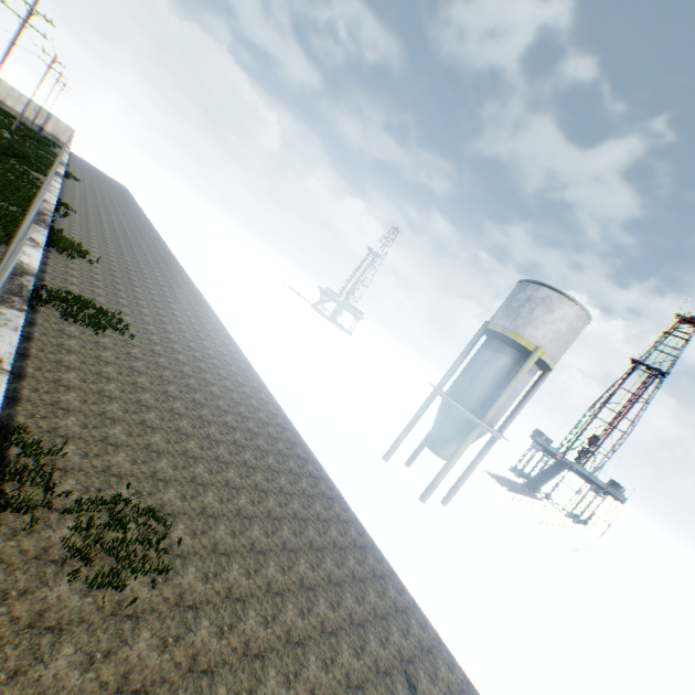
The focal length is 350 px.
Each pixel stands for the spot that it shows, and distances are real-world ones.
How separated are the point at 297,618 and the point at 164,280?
2331cm

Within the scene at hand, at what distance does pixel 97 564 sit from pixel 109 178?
79877mm

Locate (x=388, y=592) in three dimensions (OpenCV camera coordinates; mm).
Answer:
(1162, 6880, 9902)

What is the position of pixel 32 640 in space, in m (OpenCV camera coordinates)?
(-3.99, 3.72, 4.47)

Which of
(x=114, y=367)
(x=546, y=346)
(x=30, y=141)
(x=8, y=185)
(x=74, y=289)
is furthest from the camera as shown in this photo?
(x=30, y=141)

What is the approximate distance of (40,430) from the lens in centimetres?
729

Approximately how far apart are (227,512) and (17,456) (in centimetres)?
434

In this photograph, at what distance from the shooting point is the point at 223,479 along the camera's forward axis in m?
9.67

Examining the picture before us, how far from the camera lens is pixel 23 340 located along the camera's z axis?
9.47 metres

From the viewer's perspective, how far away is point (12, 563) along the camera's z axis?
5.04 meters

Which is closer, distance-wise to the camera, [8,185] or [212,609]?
[212,609]

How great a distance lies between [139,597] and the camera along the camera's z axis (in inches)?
225

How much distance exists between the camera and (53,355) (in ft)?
31.8

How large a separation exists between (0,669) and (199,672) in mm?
2464

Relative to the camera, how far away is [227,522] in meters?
8.38

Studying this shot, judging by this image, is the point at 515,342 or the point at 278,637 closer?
the point at 278,637

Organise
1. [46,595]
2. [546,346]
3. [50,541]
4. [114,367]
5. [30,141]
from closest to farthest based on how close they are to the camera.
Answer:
[46,595], [50,541], [114,367], [546,346], [30,141]

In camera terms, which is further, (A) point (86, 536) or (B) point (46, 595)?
(A) point (86, 536)

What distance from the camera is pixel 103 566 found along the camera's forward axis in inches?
227

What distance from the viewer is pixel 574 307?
1746cm

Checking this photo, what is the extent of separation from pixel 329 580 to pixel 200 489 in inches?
155

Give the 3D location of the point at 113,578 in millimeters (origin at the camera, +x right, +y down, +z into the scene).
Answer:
(-3679, 3634, 5541)

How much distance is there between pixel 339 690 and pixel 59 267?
703 inches
